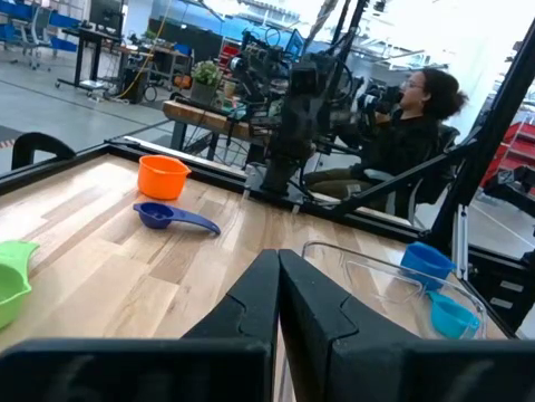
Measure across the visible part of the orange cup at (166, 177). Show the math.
Physical size ≈ 8.1 cm
Opposite edges: (138, 175), (185, 180)
Size in the image = √((185 - 138)² + (180 - 175)²) = 47 px
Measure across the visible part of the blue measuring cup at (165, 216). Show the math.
Physical size ≈ 10.6 cm
Opposite edges: (140, 214), (210, 220)
Size in the image = √((210 - 140)² + (220 - 214)²) = 70 px
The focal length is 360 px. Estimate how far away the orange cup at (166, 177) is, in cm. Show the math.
Depth = focal length × physical size / size in the image = 360 × 8.1 / 47 = 62.0 cm
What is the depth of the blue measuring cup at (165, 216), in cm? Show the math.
Depth = focal length × physical size / size in the image = 360 × 10.6 / 70 = 54.5 cm
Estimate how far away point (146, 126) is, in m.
4.58
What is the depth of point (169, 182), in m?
0.62
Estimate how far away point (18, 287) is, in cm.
30.4
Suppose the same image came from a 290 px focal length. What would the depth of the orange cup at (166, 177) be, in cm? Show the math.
Depth = focal length × physical size / size in the image = 290 × 8.1 / 47 = 50.0 cm
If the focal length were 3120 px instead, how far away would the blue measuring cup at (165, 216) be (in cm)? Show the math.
Depth = focal length × physical size / size in the image = 3120 × 10.6 / 70 = 472.5 cm
